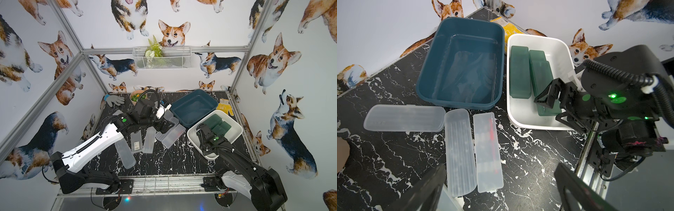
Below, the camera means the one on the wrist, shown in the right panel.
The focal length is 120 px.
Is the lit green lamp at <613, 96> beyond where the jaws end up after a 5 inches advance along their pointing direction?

no

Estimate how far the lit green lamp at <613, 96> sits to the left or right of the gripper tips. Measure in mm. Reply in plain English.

The left/right displacement of the lit green lamp at <613, 96> relative to the tool tip is 134 millimetres to the right.

